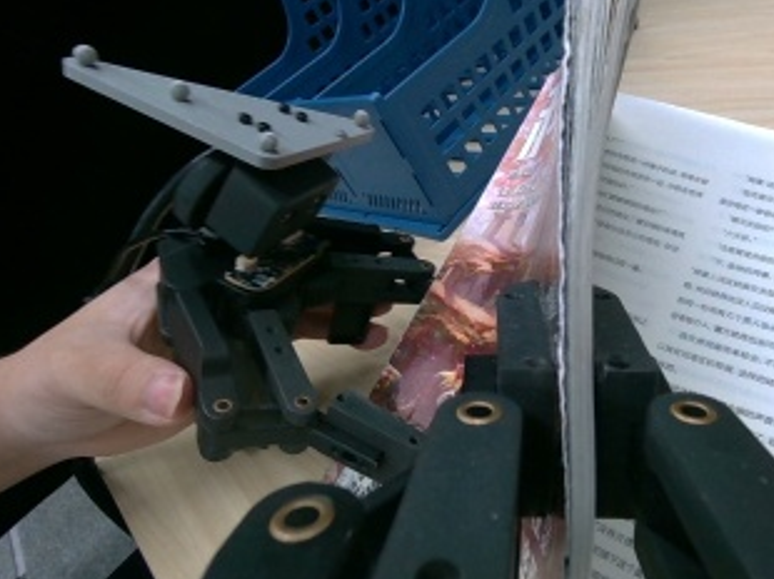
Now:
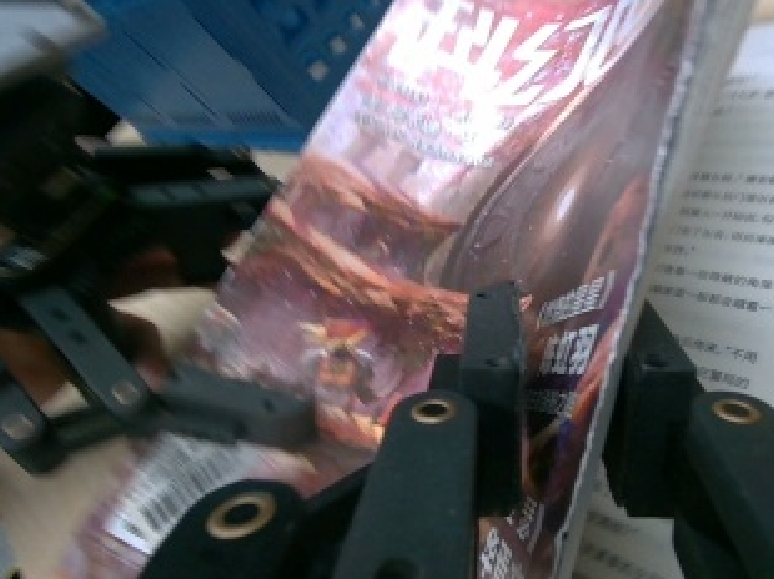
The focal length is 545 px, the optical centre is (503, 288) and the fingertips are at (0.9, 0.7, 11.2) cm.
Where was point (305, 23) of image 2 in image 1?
[454, 130]
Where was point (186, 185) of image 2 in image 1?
[365, 257]
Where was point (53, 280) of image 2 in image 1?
[271, 306]
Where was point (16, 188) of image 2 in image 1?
[279, 234]
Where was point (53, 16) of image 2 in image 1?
[349, 123]
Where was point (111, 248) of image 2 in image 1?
[308, 292]
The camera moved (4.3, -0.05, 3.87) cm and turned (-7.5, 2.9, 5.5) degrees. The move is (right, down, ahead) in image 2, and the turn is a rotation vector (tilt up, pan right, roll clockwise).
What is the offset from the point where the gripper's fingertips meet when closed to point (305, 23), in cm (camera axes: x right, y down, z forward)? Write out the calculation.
Same point in image 1: (454, 130)
Lens distortion: small
Corrected for the turn = (454, 130) rotated by (7.5, -2.9, -5.5) degrees = (404, 55)
Disparity in x = 404 - 305 = 99 px
Pixels from centre = 404 - 503 = -99 px
Depth = (focal length · move right - pixels from centre · move ahead) / disparity = (545 · 4.3 - (-99) · 3.87) / 99 = (2343.5 - (-383.13)) / 99 = 2726.63 / 99 = 27.5 cm
Right of the camera ≈ -10.1 cm
Down from the camera ≈ -13.5 cm
Offset = (right, down, depth) - fingertips = (-10.1, -13.5, 27.5) - (0.9, 0.7, 11.2) = (-11.0, -14.2, 16.3) cm
Between the fingers? no
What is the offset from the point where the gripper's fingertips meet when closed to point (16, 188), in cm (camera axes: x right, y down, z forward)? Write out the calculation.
Same point in image 1: (279, 234)
Lens distortion: small
Corrected for the turn = (279, 234) rotated by (7.5, -2.9, -5.5) degrees = (233, 183)
Disparity in x = 233 - 16 = 217 px
Pixels from centre = 233 - 503 = -270 px
Depth = (focal length · move right - pixels from centre · move ahead) / disparity = (545 · 4.3 - (-270) · 3.87) / 217 = (2343.5 - (-1044.9)) / 217 = 3388.4 / 217 = 15.6 cm
Right of the camera ≈ -14.1 cm
Down from the camera ≈ -2.9 cm
Offset = (right, down, depth) - fingertips = (-14.1, -2.9, 15.6) - (0.9, 0.7, 11.2) = (-15.0, -3.6, 4.4) cm
Between the fingers? no
